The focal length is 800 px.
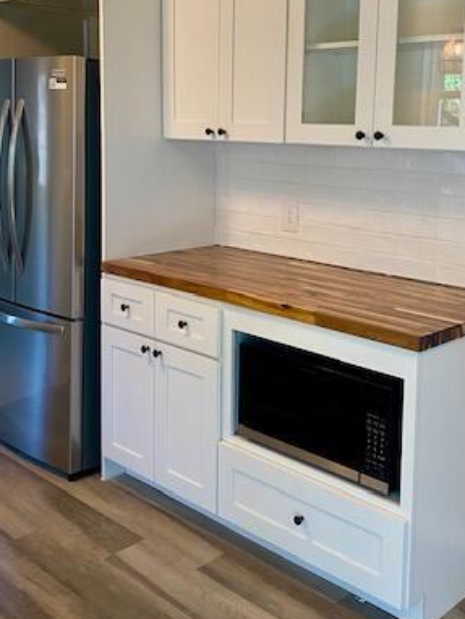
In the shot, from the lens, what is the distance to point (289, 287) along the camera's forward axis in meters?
2.79

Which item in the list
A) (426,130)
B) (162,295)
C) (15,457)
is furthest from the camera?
(15,457)

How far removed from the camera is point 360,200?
3.06m

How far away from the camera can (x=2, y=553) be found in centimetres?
291

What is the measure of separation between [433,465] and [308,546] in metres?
0.52

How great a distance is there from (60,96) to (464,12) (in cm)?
157

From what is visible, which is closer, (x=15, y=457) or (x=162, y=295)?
(x=162, y=295)

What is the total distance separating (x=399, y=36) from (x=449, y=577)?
67.6 inches

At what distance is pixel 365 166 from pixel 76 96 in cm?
115

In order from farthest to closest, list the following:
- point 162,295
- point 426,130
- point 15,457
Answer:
point 15,457
point 162,295
point 426,130

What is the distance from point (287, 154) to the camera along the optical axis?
3.29m

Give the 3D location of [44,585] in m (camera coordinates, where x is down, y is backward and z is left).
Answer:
(0.90, -2.74, 0.62)

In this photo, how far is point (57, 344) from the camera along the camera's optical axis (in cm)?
335

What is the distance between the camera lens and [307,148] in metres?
3.22

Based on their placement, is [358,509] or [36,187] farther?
[36,187]

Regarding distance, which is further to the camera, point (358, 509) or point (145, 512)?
point (145, 512)

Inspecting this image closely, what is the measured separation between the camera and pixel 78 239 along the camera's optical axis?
10.5ft

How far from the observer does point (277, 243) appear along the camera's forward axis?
339 centimetres

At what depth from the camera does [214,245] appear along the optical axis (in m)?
3.64

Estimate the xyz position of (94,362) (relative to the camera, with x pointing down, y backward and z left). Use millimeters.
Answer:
(216, -3391, 577)

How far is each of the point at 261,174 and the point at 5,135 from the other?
1108mm

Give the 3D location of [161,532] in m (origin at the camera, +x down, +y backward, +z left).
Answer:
(0.82, -3.06, 0.26)

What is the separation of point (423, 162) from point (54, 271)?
154 centimetres
